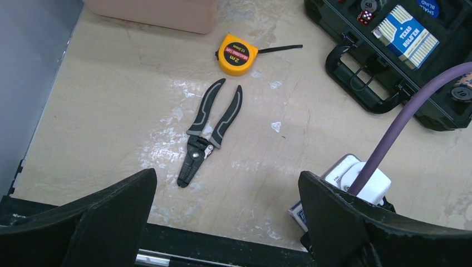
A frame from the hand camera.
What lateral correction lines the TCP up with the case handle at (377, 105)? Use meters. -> For the case handle at (377, 105): 0.237 m to the right.
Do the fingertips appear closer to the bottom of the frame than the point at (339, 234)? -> Nope.
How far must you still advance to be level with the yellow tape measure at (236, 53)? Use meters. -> Around 0.265 m forward.
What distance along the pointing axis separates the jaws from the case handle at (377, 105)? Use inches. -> 8.6 in or so.
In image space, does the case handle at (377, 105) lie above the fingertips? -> Yep.
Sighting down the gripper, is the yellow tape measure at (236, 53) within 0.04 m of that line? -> Nope.
